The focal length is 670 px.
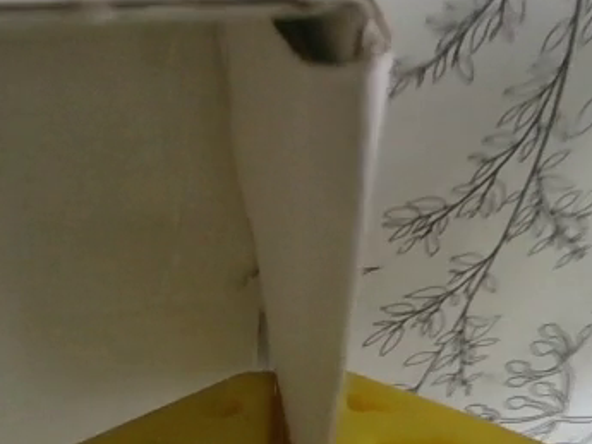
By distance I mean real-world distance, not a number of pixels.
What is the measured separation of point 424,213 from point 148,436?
0.044m

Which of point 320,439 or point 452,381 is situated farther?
point 452,381

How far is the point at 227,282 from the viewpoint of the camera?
0.316ft

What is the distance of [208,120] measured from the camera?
3.13 inches

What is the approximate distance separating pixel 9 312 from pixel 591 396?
0.346 ft

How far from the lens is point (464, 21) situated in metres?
0.073

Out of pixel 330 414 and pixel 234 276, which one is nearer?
pixel 330 414

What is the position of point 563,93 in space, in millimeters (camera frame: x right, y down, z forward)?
(33, -16, 83)

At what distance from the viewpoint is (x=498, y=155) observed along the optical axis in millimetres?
87

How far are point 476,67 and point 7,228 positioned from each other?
61 mm

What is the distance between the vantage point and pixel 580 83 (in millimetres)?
82

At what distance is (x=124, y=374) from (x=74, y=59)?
5.3cm

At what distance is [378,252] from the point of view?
9.4 cm

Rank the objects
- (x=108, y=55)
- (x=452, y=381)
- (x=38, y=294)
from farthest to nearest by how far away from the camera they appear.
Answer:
(x=452, y=381)
(x=38, y=294)
(x=108, y=55)

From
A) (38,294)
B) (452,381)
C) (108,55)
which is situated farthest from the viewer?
(452,381)

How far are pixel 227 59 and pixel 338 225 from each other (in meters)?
0.025

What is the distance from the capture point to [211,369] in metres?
0.106

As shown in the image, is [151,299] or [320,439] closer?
[320,439]

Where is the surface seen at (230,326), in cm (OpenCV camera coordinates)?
(-1.0, 1.5, 10.1)

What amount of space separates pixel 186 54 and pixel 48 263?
0.035m

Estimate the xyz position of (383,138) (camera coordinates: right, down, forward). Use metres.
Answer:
(0.011, -0.010, 0.081)

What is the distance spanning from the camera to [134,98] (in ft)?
0.247

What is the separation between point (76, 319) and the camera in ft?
0.314
